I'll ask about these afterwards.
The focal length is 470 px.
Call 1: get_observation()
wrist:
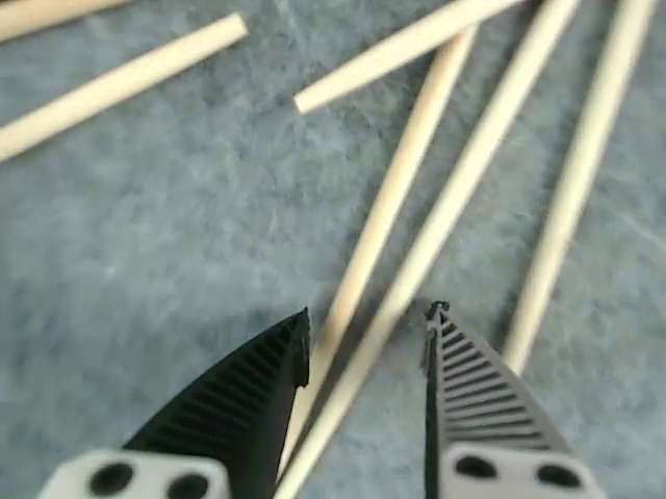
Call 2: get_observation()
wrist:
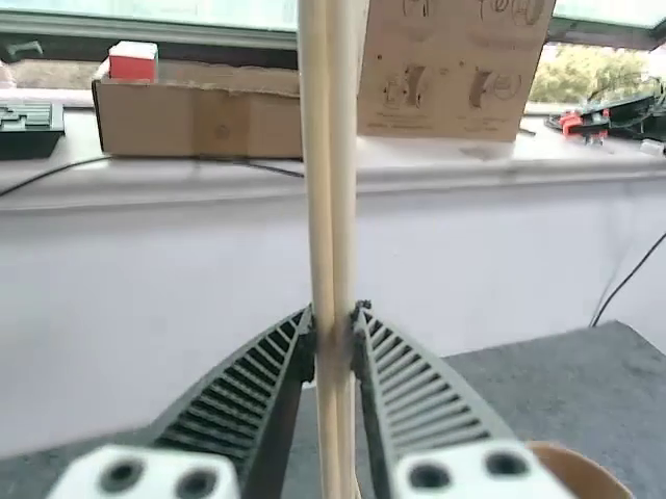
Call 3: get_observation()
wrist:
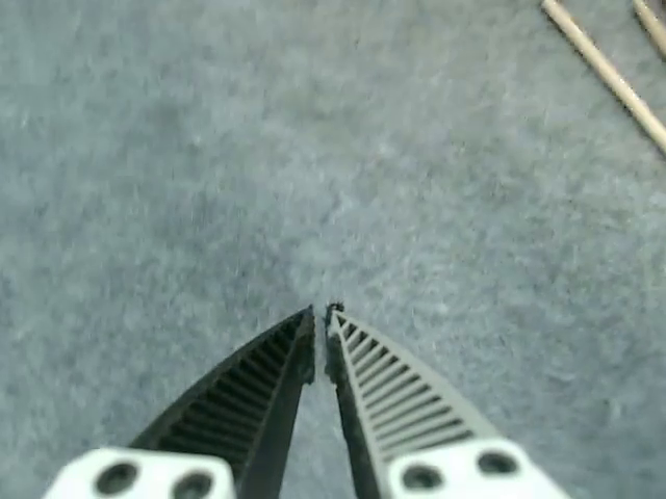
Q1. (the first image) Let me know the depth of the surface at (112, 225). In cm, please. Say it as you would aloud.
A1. Twelve centimetres

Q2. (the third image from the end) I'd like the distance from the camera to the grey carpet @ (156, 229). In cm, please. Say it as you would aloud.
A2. Twelve centimetres

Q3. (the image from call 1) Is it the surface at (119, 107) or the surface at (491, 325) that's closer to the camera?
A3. The surface at (119, 107)

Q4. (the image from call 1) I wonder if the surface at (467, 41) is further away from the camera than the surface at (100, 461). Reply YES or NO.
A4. YES

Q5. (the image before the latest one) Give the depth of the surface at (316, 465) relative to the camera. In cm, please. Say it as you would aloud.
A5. Forty-four centimetres

